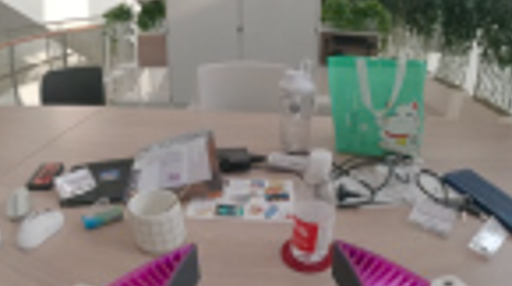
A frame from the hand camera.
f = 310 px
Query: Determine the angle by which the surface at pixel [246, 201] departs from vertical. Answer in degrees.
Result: 86
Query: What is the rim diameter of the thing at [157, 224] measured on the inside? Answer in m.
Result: 0.074
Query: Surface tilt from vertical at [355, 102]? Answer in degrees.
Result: 2
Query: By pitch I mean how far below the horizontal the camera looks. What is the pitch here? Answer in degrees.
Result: 24
